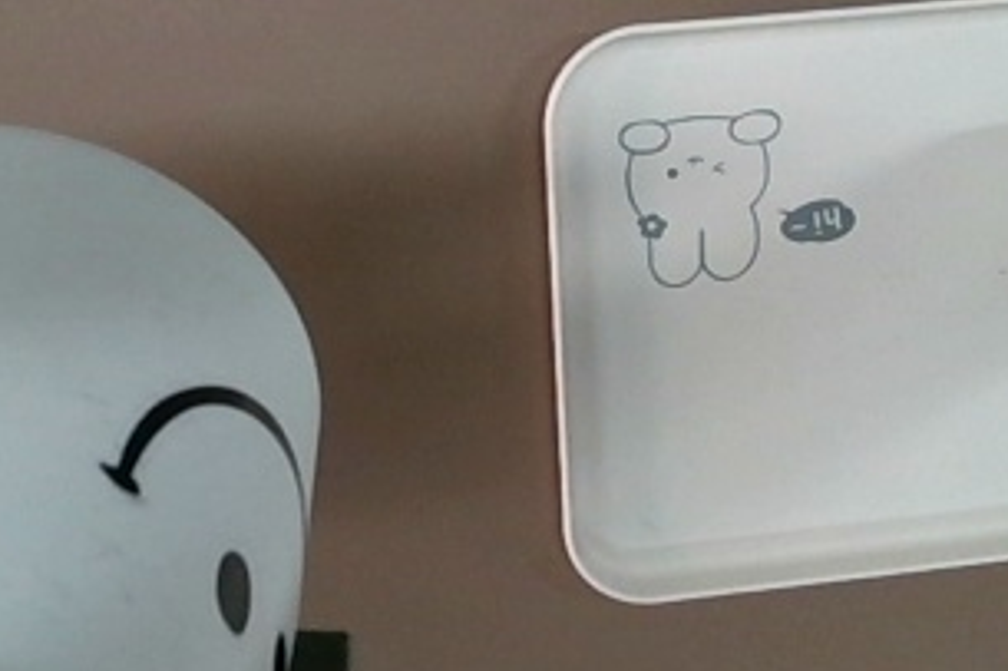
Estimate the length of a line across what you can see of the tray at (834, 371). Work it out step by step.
Real size ≈ 21.8 cm
Opposite edges: (938, 5), (985, 561)
Size in pixels = sqrt((985 - 938)^2 + (561 - 5)^2) = 558 px
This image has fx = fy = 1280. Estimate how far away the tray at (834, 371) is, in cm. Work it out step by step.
Depth = focal length * real size / size in pixels = 1280 * 21.8 / 558 = 50.0 cm
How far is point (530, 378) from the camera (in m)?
0.474
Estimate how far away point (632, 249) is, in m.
0.466
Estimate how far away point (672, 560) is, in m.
0.490
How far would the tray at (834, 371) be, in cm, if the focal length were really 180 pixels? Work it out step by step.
Depth = focal length * real size / size in pixels = 180 * 21.8 / 558 = 7.0 cm
